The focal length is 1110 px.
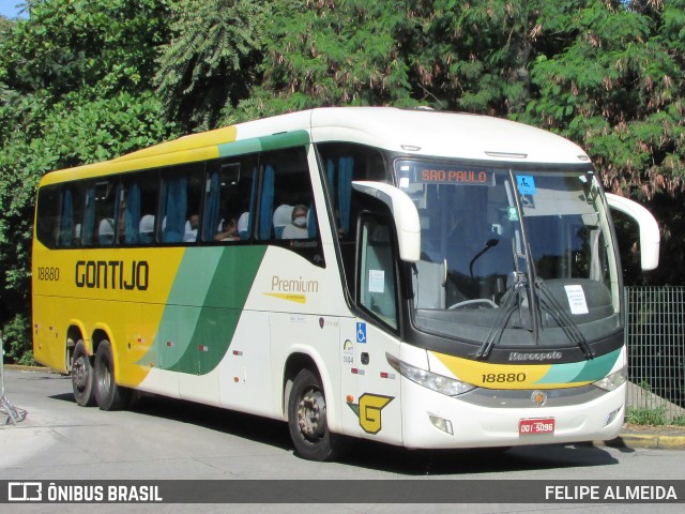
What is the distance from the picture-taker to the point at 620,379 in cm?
1109

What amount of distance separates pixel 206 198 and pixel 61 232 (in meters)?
5.47

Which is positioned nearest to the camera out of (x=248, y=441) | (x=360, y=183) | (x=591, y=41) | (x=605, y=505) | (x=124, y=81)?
(x=605, y=505)

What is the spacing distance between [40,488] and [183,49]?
15510 millimetres

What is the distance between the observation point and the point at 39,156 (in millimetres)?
27516

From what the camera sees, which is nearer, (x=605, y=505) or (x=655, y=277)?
(x=605, y=505)

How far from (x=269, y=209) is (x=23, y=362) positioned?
23528 millimetres

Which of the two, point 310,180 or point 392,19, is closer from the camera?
point 310,180

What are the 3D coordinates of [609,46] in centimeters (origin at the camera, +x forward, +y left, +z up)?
(1630, -392, 309)

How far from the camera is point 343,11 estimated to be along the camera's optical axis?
64.8 ft

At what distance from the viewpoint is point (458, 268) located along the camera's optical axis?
10.3 meters

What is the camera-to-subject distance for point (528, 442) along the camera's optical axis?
10359mm

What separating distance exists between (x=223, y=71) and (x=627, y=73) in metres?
10.5

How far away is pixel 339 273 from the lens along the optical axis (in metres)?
11.2

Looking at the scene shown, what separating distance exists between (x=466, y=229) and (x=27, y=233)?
72.6ft

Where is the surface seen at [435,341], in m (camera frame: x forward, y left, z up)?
(10.12, -0.84, -0.77)

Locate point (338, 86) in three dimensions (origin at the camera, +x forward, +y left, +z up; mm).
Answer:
(18781, 63, 2890)

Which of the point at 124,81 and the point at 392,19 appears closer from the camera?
the point at 392,19

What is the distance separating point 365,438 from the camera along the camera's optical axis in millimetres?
10938

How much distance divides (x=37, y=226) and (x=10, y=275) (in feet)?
39.1

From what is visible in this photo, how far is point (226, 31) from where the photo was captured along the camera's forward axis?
23.2 meters

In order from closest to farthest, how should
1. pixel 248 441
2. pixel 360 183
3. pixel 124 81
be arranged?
pixel 360 183
pixel 248 441
pixel 124 81

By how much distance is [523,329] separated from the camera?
34.1ft
